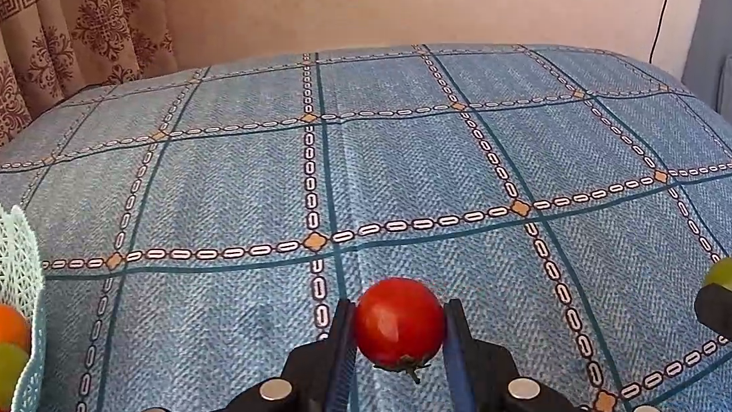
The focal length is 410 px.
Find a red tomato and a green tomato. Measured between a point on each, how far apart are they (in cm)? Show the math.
Red tomato: at (399, 320), depth ~ 10.6 cm
Green tomato: at (730, 277), depth ~ 13.4 cm
Gap in the image plane ~ 14.5 cm
Depth gap = 13.4 - 10.6 = 2.8 cm
Distance = sqrt(gap in the image plane**2 + depth gap**2) = sqrt(14.5**2 + 2.8**2) = 14.8 cm
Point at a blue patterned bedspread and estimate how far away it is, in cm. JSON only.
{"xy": [467, 147], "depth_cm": 28.8}
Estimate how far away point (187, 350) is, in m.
0.168
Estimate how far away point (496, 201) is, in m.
0.250
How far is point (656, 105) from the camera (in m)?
0.341
